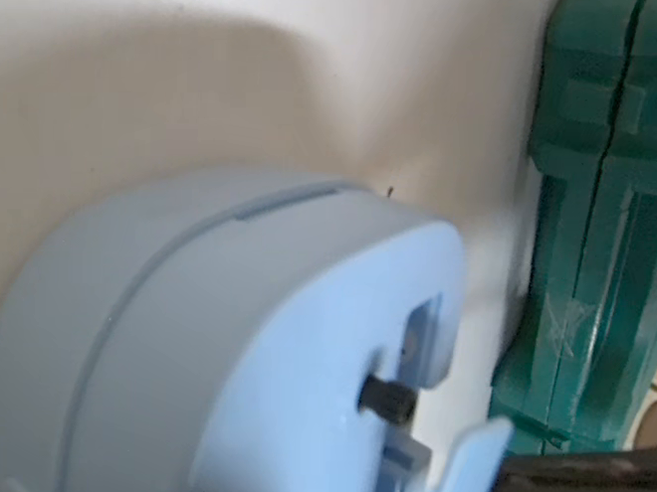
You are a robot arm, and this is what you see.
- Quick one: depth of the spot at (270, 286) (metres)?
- 0.088 metres
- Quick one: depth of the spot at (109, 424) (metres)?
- 0.079 metres
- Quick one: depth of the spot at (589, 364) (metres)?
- 0.347 metres
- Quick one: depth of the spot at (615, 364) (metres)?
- 0.362 metres
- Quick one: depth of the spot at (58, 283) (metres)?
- 0.086 metres
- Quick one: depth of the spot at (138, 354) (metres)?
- 0.081 metres
